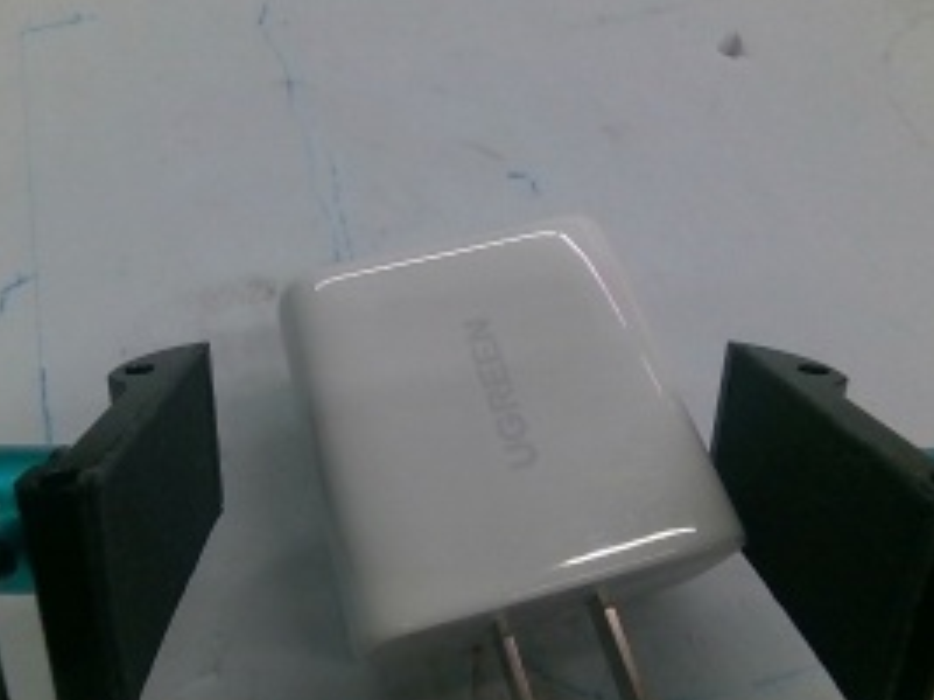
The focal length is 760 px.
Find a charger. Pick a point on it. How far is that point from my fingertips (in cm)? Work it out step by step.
Where the fingertips would meet: at (463, 439), depth: about 11.4 cm
Charger: at (526, 488), depth: about 8.6 cm
Forward = object depth - fingertip depth = 8.6 - 11.4 = -2.8 cm
Right of the fingertips: about 0.5 cm
Down from the fingertips: about 0.4 cm
Distance = sqrt(forward^2 + right^2 + down^2) = sqrt((-2.8)^2 + 0.5^2 + 0.4^2) = 2.9 cm
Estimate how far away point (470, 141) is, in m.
0.148
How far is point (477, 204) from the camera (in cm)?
14.1
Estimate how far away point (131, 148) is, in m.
0.148
